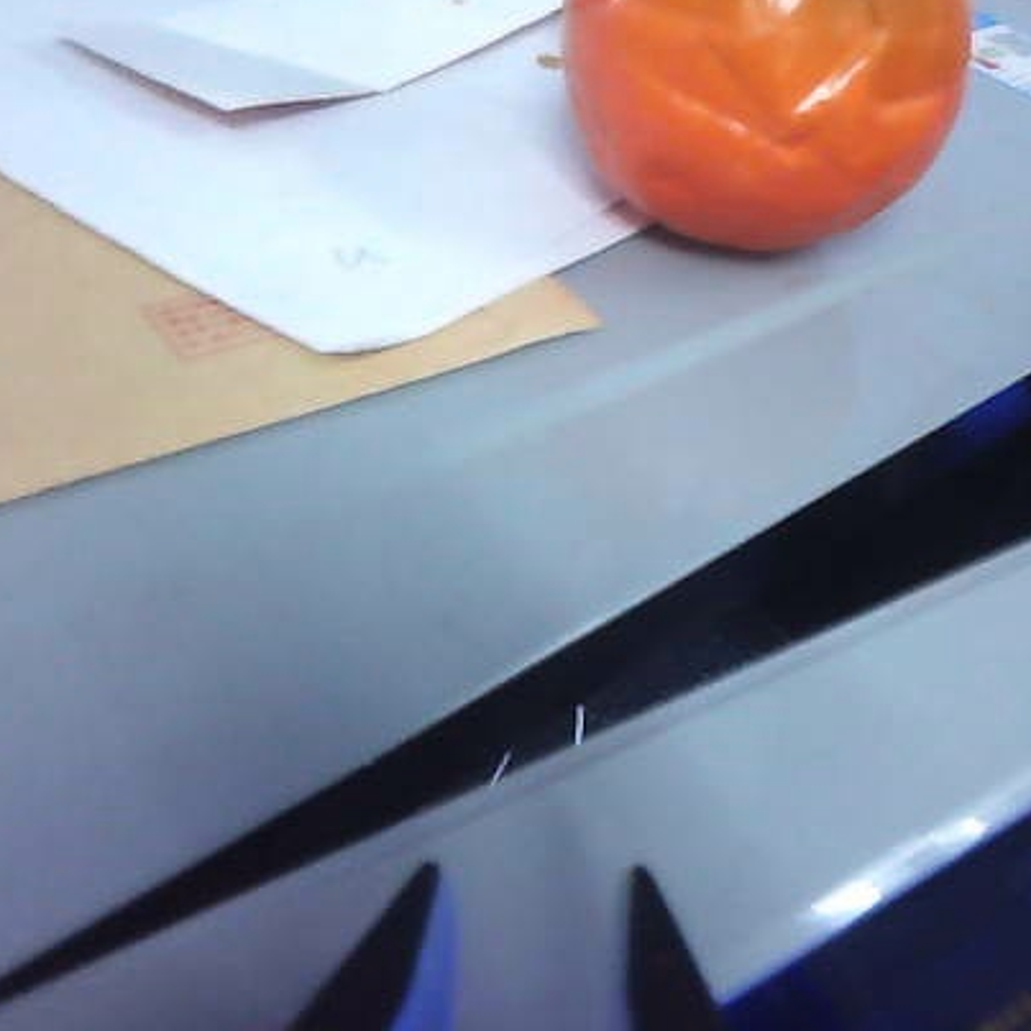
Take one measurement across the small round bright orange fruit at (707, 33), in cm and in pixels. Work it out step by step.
Physical size ≈ 7.2 cm
Endpoints: (564, 33), (970, 33)
Size in the image = 970 − 564 = 406 px
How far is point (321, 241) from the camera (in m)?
0.205
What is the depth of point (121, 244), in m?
0.194
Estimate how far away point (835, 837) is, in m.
0.130
